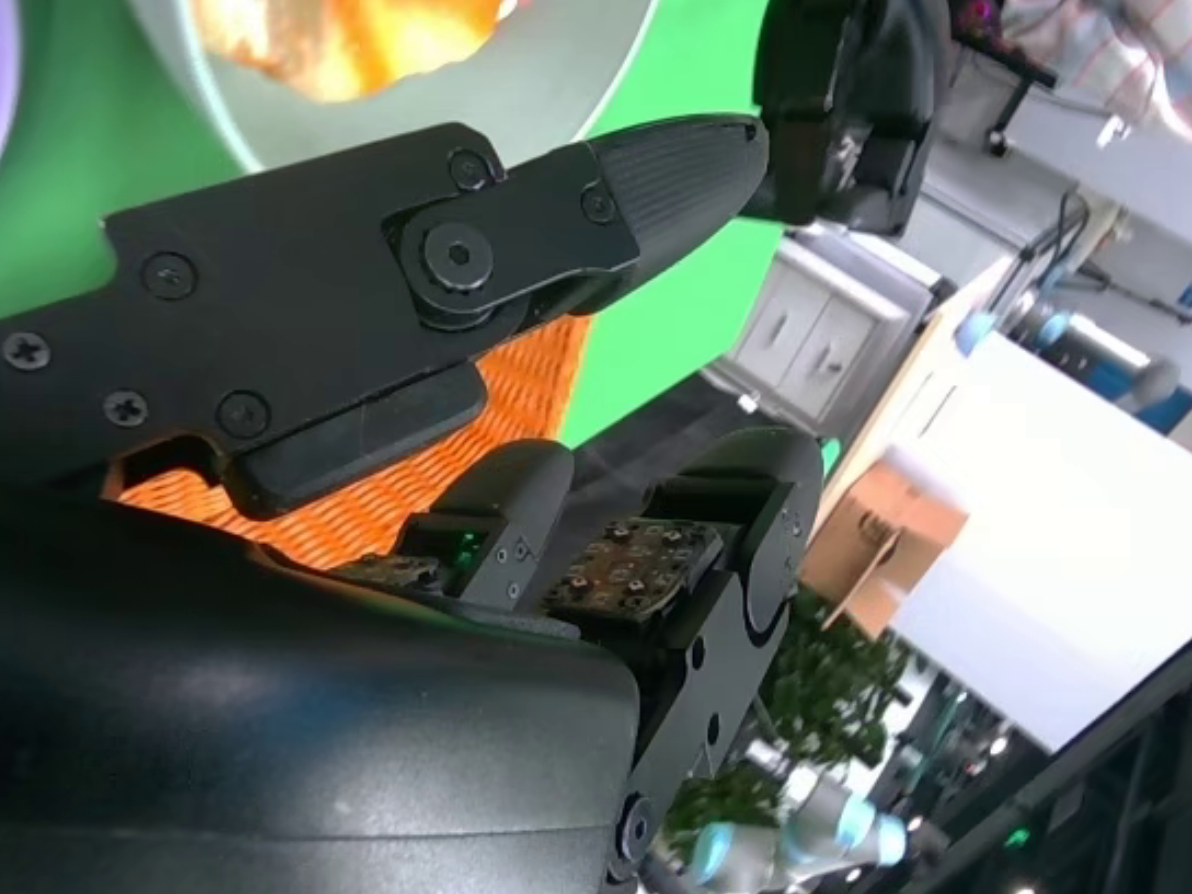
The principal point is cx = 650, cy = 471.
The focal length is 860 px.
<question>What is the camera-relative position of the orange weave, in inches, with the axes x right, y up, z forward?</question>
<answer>(-2.7, 2.2, 19.3)</answer>
